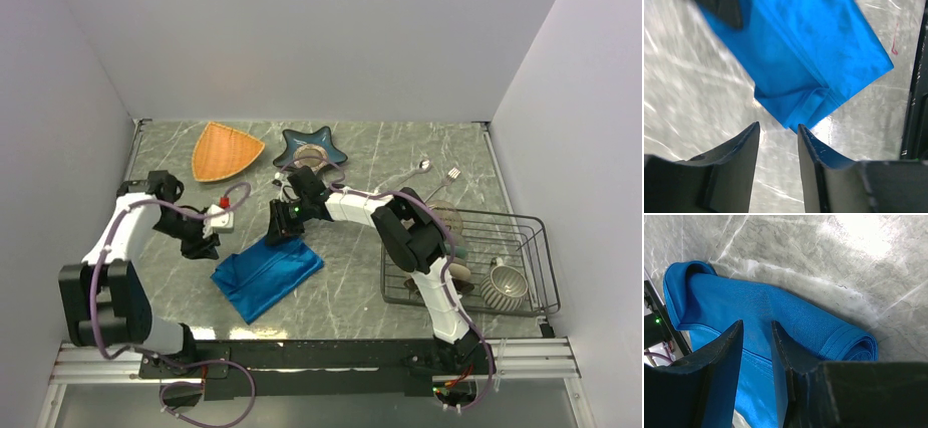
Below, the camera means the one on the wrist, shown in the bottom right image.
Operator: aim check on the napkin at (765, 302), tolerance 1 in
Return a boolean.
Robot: true
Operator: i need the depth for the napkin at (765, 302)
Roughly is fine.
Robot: 6 in
